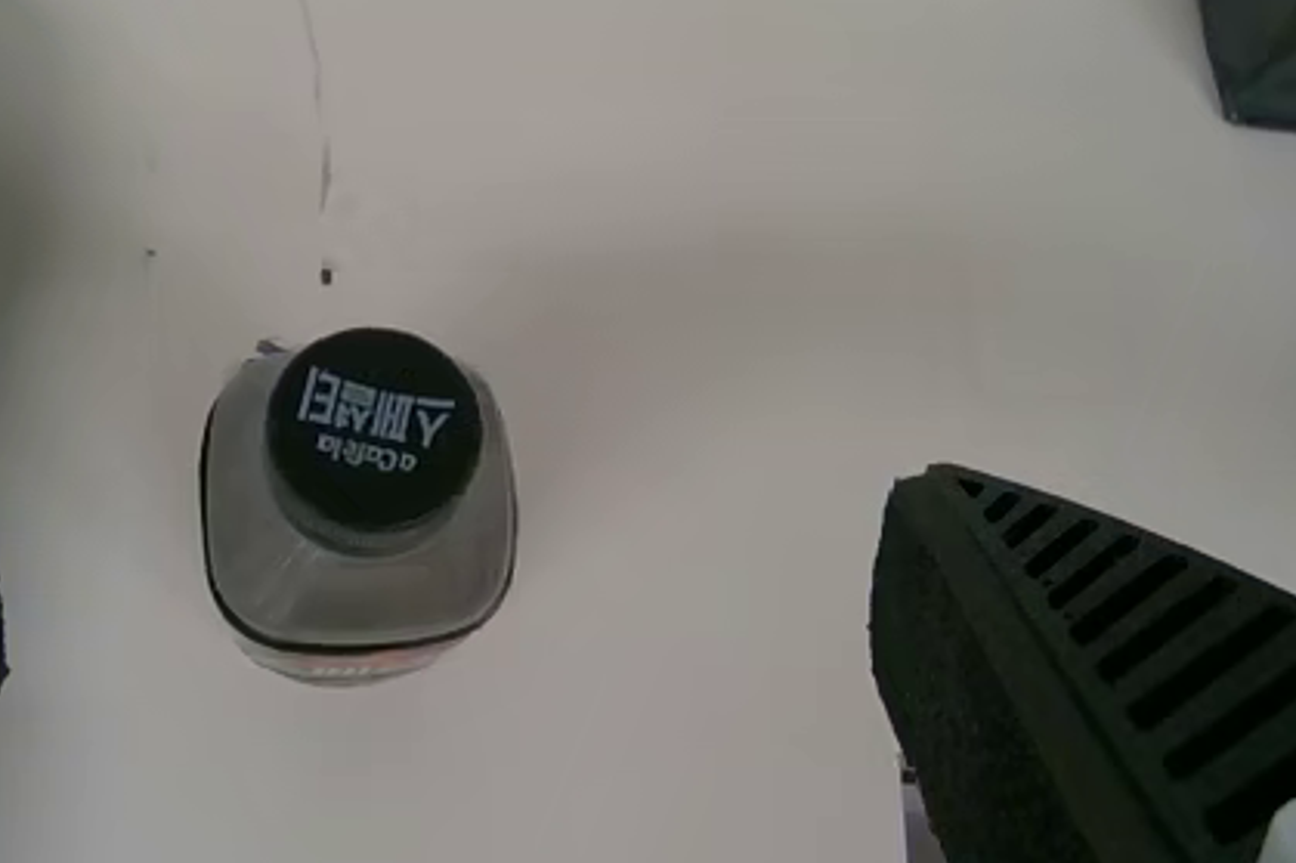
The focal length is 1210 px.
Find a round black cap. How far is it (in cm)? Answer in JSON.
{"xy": [372, 419], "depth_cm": 21.4}
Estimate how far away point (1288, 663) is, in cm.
7.9
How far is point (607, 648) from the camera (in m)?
0.38
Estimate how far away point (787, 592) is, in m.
0.39
